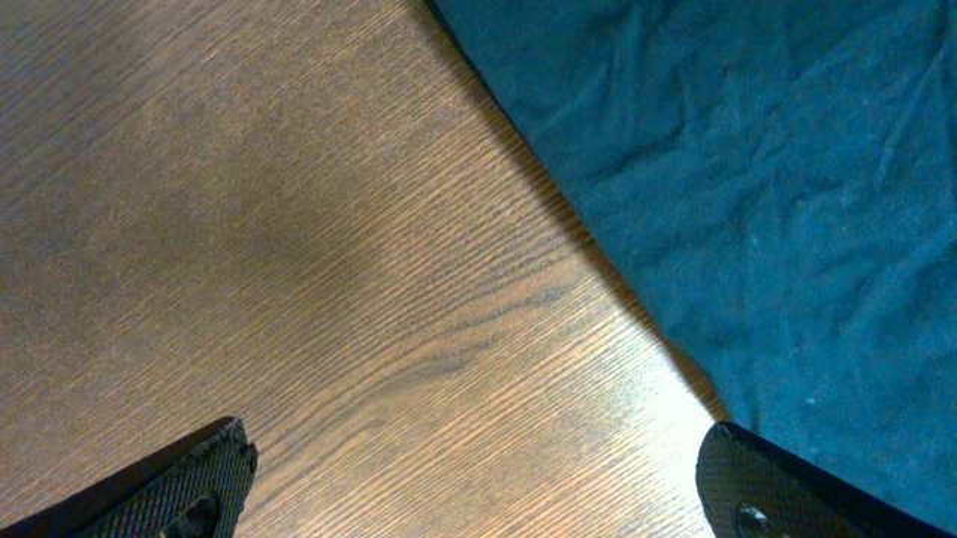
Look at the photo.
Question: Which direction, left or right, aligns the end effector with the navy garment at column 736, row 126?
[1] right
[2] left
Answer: [1] right

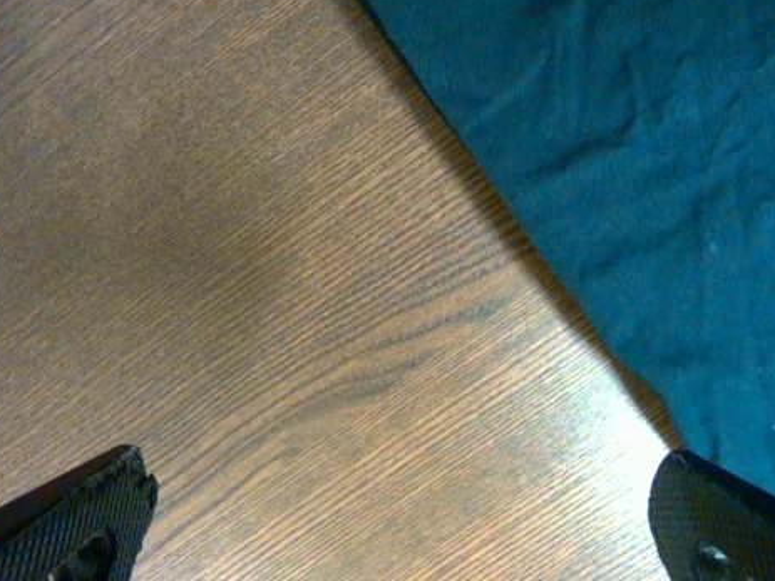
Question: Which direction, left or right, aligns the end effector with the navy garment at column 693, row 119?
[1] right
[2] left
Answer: [1] right

